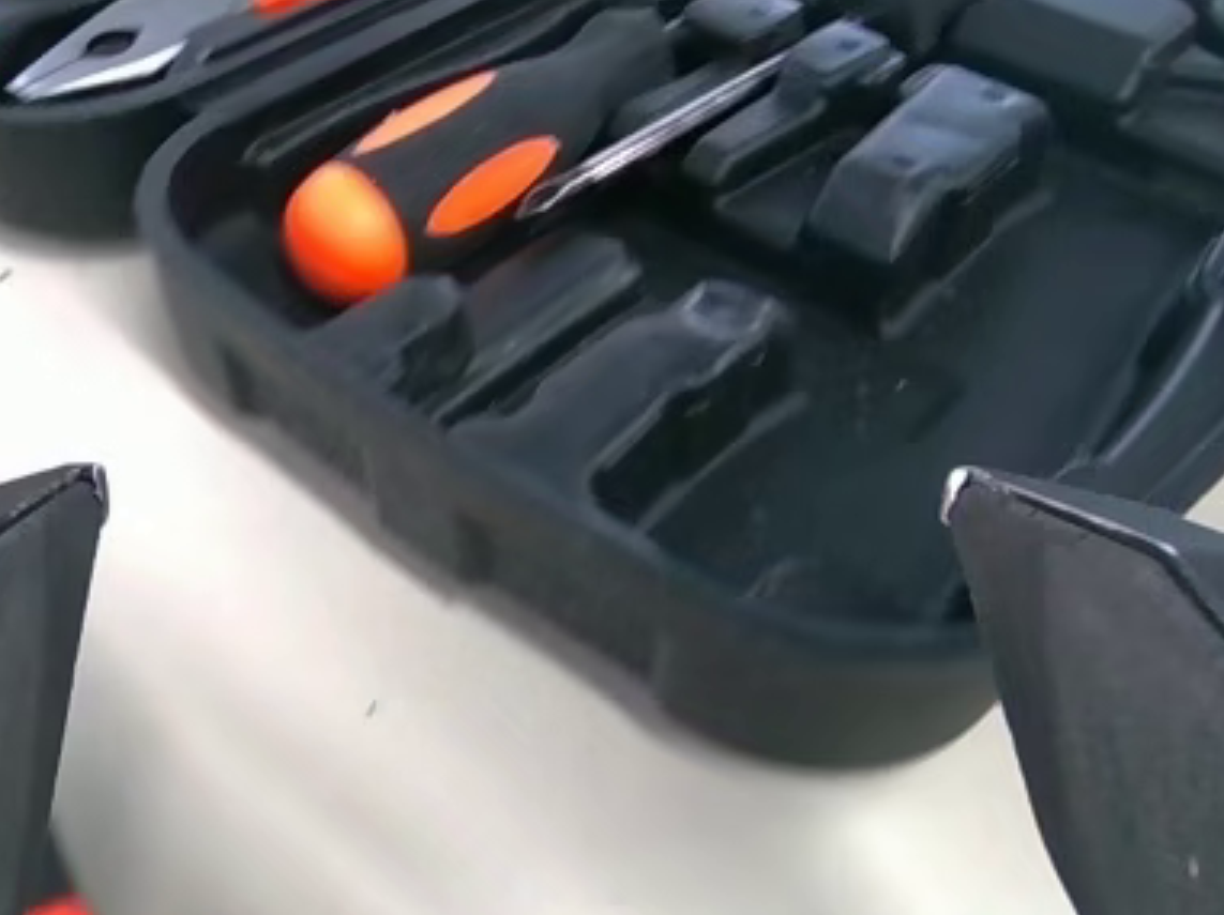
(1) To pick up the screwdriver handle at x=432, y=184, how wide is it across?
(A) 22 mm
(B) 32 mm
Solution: (A)
